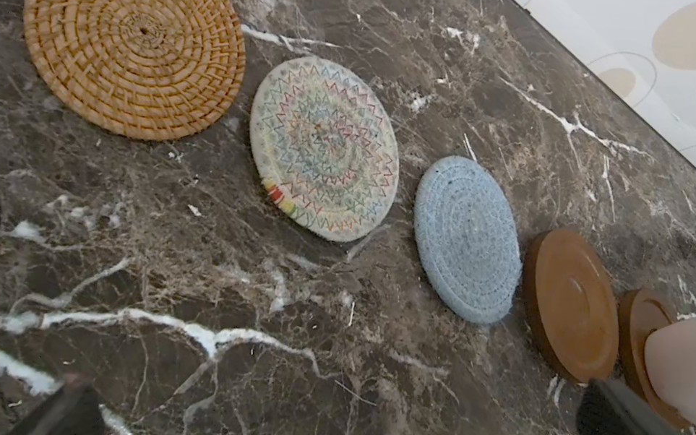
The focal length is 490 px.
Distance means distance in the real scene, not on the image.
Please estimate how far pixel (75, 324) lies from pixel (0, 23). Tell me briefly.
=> Somewhere around 12.6 centimeters.
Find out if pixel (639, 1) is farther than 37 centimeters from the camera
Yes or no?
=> Yes
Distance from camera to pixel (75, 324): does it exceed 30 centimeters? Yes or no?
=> No
